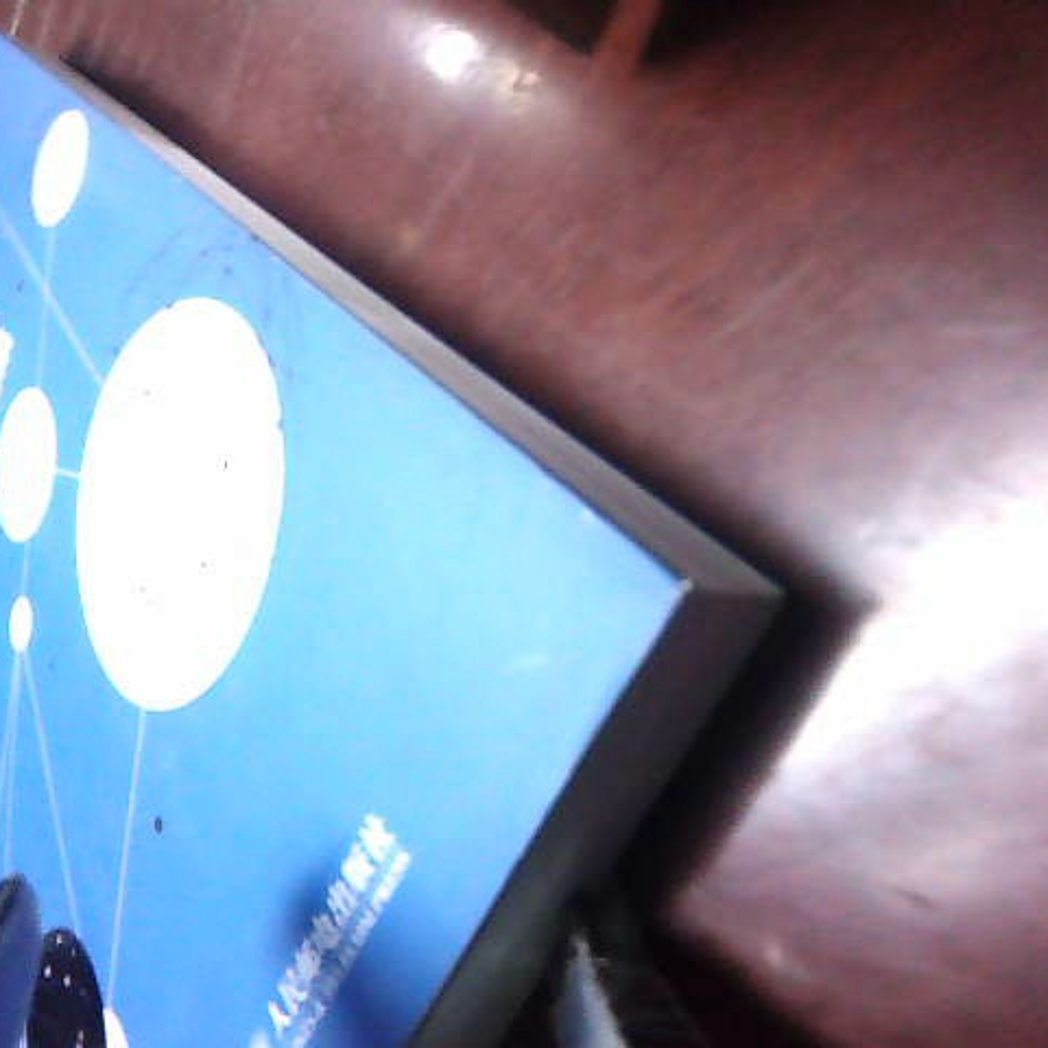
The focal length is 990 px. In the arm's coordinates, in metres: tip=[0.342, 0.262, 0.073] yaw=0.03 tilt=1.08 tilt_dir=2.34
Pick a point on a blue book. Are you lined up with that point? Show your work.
Blue book: at (258, 638)
Spot straight below the gripper: (340, 900)
Gap right in the image ~ -0.016 m
Gap up in the image ~ 0.026 m
Image right, in the arm's axes = (cos(yaw), sin(yaw)) = (cos(0.03), sin(0.03)) = (1.000, 0.030)
Image up, in the arm's axes = (-sin(yaw), cos(yaw)) = (-0.030, 1.000)
Move = gap right * image right + gap up * image up = -0.016 * (1.000, 0.030) + 0.026 * (-0.030, 1.000) = (-0.017, 0.026) m
New position = tip + move = (0.342, 0.262) + (-0.017, 0.026) = (0.325, 0.288) m
Distance to move = sqrt((-0.017)**2 + 0.026**2) = 0.031 m
Lined up (within 0.02 m)? 0.031 >= 0.02, so no
